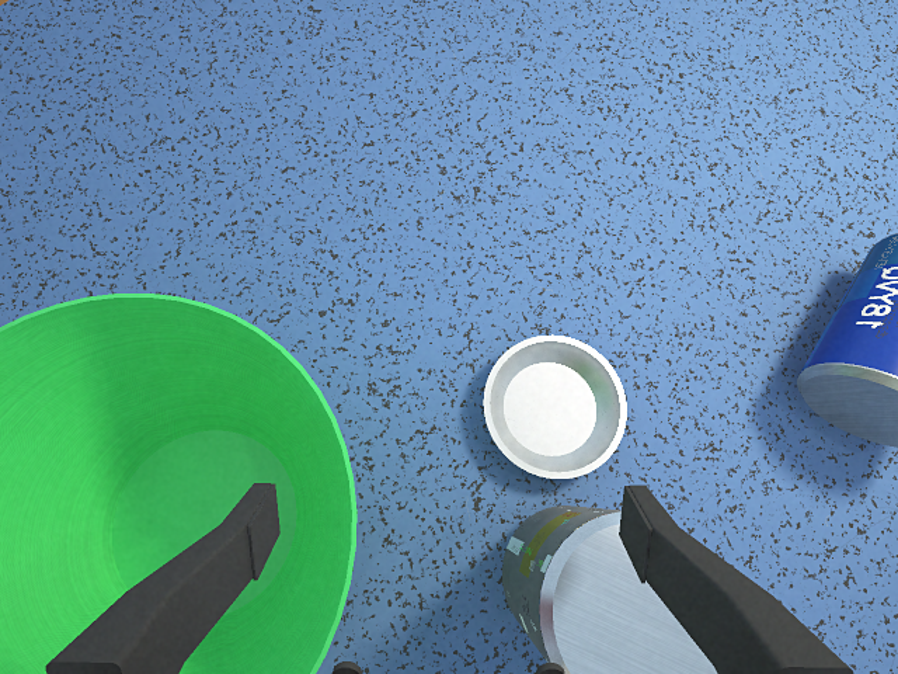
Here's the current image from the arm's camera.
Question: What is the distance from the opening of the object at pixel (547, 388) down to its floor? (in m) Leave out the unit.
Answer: 0.014

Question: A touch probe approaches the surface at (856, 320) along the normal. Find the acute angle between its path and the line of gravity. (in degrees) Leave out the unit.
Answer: 69

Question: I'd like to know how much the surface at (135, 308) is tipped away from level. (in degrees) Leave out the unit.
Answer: 81

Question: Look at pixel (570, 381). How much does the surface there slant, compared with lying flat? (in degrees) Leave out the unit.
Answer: 0

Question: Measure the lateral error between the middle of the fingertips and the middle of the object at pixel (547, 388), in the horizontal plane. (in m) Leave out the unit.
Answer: 0.087

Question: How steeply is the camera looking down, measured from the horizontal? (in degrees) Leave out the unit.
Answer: 74

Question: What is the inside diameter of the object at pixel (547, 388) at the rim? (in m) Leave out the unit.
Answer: 0.077

